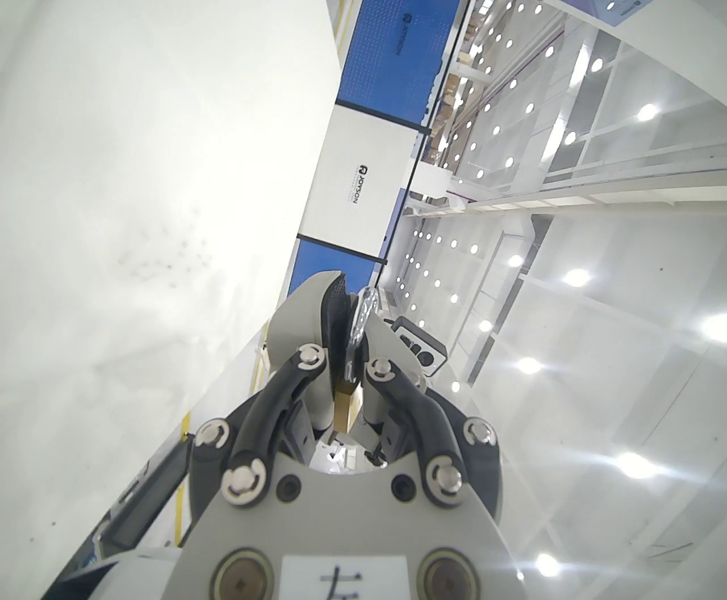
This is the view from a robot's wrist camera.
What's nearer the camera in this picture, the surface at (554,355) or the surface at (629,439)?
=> the surface at (629,439)
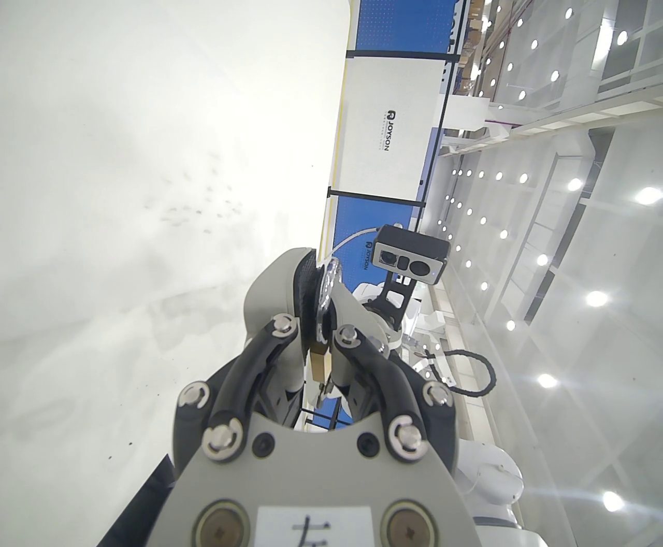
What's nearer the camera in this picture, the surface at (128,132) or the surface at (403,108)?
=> the surface at (128,132)
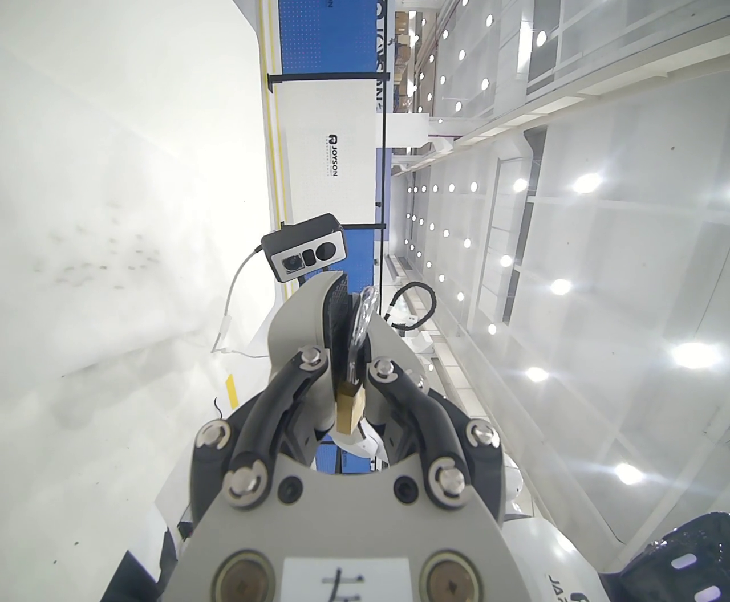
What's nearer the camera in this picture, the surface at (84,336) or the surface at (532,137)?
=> the surface at (84,336)
